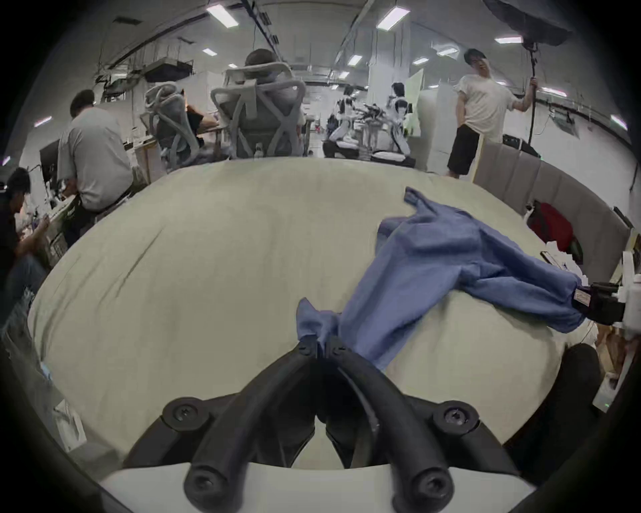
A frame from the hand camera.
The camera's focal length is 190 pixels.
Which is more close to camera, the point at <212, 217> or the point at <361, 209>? point at <212, 217>
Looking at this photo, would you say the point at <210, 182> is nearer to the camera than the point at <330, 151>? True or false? True.
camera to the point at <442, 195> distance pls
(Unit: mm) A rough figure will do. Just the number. 592
